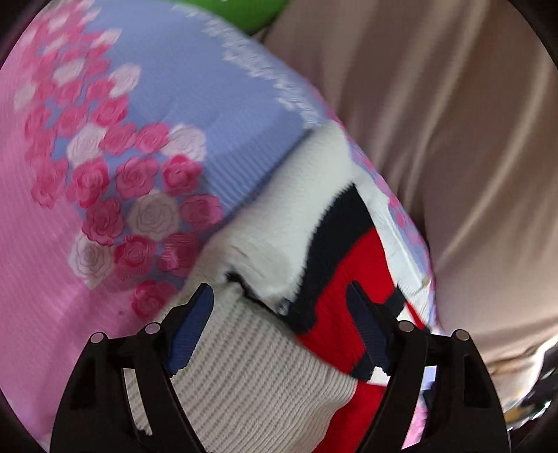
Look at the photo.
the spot at pixel (160, 114) distance to camera (cm)	14.8
the spot at pixel (163, 332) distance to camera (cm)	6.6
the spot at pixel (202, 301) distance to camera (cm)	9.5
the spot at pixel (285, 193) distance to camera (cm)	18.9
the spot at pixel (389, 174) distance to camera (cm)	38.2
the spot at pixel (216, 245) distance to camera (cm)	14.9
